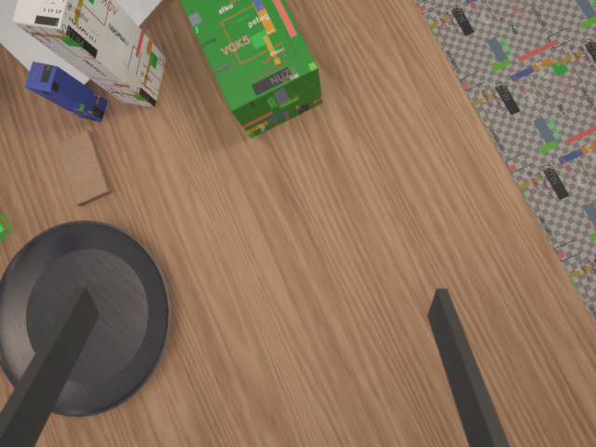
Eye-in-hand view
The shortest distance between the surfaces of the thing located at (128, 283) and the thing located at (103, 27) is 12 cm.
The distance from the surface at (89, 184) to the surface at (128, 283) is 10 cm.
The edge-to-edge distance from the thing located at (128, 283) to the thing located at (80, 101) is 10 cm.
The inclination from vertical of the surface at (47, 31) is 1°.
